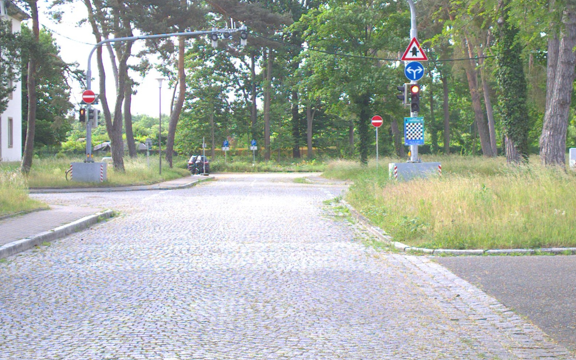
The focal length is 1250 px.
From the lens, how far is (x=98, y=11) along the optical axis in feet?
200

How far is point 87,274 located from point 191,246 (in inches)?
174

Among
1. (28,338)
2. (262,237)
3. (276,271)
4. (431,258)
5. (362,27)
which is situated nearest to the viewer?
(28,338)

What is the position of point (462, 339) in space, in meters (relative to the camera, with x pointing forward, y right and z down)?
(10.56, 1.47, 1.34)

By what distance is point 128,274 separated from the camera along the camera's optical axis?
1535 centimetres

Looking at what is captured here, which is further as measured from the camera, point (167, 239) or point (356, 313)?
point (167, 239)

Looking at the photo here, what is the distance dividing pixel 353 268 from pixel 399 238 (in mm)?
5994

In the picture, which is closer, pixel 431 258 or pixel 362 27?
pixel 431 258

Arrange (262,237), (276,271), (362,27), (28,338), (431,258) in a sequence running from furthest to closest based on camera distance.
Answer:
1. (362,27)
2. (262,237)
3. (431,258)
4. (276,271)
5. (28,338)

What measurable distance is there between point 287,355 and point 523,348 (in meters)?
2.07

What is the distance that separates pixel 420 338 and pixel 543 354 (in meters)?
1.03

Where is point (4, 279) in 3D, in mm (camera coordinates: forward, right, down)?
(15313, -3490, 1212)

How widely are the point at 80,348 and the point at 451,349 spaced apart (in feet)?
9.49

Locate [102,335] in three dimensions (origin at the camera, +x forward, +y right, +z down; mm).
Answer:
(10285, -1530, 1274)

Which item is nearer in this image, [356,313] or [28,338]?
[28,338]

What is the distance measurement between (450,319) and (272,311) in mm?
1673

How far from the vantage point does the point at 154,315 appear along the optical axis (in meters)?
11.4

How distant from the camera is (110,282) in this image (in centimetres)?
1454

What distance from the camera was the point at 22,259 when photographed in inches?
729

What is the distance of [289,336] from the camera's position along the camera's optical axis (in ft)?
33.9

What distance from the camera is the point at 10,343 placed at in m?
9.93

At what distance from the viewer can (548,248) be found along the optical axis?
1876 cm

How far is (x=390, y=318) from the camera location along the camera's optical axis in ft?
38.0
